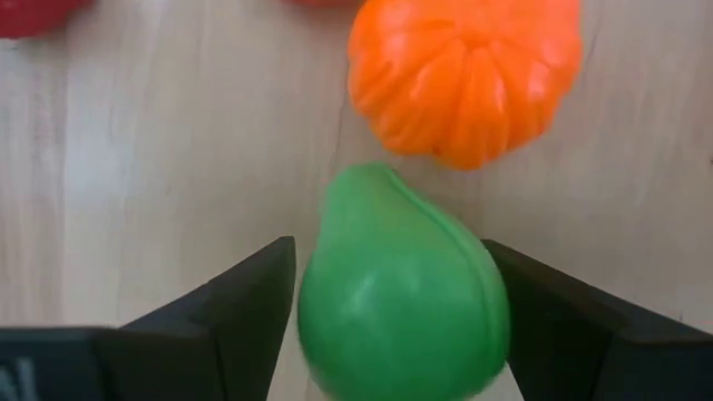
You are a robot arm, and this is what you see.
Can you tell how far the orange pumpkin at <468, 71> is from the camera? 71 millimetres, roughly.
Give me the depth of the green pear at <401, 294>. The camera is 75 millimetres from the green pear at <401, 294>.
The surface at <146, 311> — depth? It's 128 millimetres away.
So how far is the surface at <196, 199> from the green pear at <401, 294>? I get 80 millimetres.
The orange pumpkin at <468, 71> and the surface at <146, 311>: distance? 130 millimetres or so.
